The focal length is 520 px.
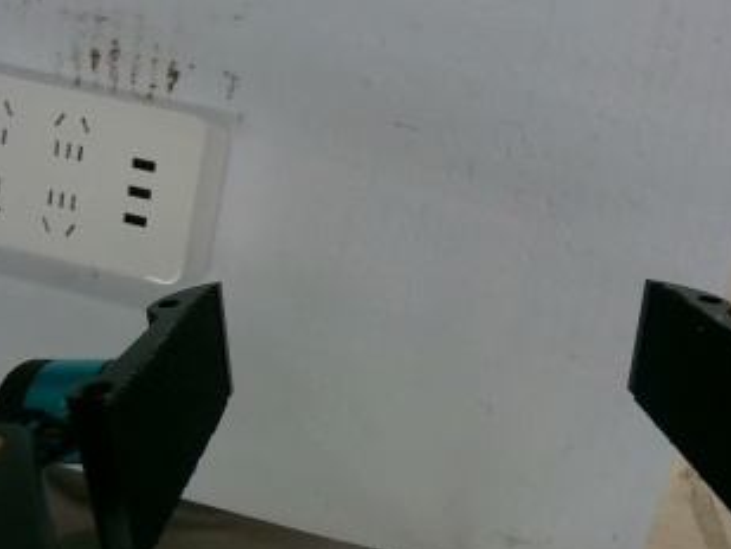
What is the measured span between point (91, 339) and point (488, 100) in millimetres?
259

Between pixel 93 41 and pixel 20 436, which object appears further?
pixel 93 41

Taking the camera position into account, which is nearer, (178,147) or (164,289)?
(178,147)

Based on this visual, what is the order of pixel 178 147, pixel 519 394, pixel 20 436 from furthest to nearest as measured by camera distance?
pixel 519 394
pixel 178 147
pixel 20 436

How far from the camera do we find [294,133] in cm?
27.4

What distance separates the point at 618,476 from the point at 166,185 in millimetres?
280

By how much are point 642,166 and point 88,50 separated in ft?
0.981

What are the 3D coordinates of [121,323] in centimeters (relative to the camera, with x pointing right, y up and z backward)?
(-14.0, -2.8, -29.8)

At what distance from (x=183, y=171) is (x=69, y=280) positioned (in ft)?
0.353

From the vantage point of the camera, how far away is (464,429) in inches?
11.01

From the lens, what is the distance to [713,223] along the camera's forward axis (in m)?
0.252

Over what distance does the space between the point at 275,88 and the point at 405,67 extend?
0.069m

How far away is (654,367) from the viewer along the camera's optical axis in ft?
0.312

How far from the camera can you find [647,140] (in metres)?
0.252

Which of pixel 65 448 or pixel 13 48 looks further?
pixel 13 48

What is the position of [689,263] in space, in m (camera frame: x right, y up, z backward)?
(0.164, 0.005, -0.256)

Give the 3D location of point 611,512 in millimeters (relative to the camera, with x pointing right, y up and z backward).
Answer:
(134, -129, -274)

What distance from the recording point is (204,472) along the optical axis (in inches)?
11.89

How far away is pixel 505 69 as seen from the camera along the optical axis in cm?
25.7

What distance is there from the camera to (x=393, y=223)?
10.72 inches

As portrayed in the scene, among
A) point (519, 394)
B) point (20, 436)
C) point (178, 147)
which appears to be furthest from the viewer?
point (519, 394)

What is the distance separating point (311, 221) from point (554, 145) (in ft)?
0.432

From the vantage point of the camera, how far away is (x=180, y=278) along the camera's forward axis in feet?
0.858
